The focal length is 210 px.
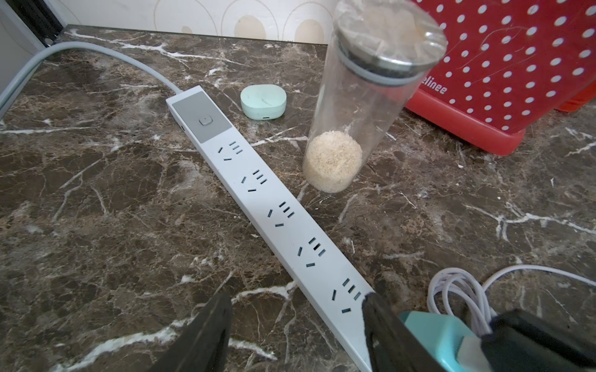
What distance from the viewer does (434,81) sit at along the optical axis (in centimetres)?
26.9

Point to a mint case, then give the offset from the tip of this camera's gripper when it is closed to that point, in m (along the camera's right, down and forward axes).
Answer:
[262, 101], offset (-0.041, -0.150, 0.167)

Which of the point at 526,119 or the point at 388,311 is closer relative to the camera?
the point at 388,311

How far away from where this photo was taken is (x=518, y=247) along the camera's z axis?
241 millimetres

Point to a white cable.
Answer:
(458, 290)

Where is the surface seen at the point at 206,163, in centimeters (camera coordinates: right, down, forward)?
(-10.4, -2.5, 24.4)

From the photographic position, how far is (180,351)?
6.2 centimetres

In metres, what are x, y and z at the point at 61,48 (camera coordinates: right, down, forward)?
(-0.327, -0.179, 0.290)

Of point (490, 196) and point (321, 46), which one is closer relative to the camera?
point (490, 196)

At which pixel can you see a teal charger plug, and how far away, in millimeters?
(442, 338), 123 millimeters

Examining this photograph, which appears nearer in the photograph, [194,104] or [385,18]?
[385,18]

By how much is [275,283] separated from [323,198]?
9.9 cm

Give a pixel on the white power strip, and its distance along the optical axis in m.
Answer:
[284,213], 0.195 m

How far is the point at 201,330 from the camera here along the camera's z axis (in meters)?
0.070

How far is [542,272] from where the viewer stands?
23.1 cm

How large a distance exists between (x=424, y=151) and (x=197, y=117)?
0.970 feet

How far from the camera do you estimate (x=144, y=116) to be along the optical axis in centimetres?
26.4

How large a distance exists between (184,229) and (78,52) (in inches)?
12.42

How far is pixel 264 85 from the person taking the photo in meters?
0.276

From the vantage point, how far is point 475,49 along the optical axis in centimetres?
22.7

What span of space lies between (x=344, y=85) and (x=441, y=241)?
20.4cm
